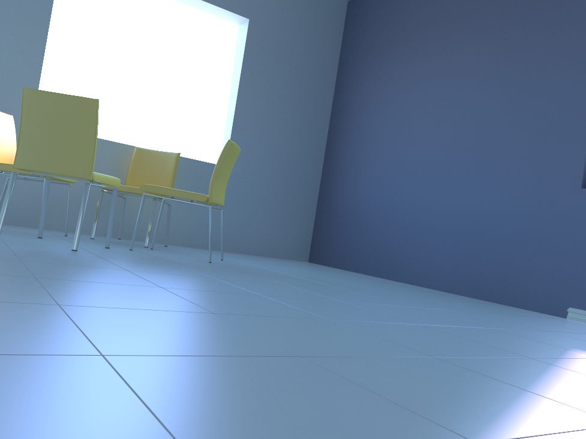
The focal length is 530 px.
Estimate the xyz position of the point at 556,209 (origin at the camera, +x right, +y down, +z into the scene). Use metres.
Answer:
(1.49, -0.06, 3.00)

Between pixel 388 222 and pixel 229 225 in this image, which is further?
pixel 229 225

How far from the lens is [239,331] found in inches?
44.0

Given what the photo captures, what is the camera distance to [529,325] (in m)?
2.17

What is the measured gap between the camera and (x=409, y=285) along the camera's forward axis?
3.70 metres

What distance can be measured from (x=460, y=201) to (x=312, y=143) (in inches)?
68.7

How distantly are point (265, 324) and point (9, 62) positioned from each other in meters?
3.23

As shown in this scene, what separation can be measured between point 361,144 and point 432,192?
97 cm

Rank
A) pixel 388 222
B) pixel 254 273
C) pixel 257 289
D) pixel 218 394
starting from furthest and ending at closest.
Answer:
pixel 388 222
pixel 254 273
pixel 257 289
pixel 218 394

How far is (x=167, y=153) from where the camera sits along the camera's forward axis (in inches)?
155

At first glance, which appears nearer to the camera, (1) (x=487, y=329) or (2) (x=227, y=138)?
(1) (x=487, y=329)

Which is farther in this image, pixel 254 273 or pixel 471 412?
pixel 254 273

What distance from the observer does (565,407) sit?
2.91 feet

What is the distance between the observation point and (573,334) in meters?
2.07

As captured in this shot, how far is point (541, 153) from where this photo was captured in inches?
123

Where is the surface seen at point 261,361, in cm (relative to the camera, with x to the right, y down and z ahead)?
(-5, 24, 89)

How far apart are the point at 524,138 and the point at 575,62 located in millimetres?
500

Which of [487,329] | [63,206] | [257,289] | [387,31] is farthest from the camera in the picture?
[387,31]

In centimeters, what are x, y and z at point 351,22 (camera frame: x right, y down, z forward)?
(54, -184, 495)

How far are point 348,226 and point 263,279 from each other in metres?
2.19

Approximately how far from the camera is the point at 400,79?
425 cm

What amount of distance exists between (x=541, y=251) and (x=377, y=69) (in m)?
2.20

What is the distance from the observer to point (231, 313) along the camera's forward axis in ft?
4.39
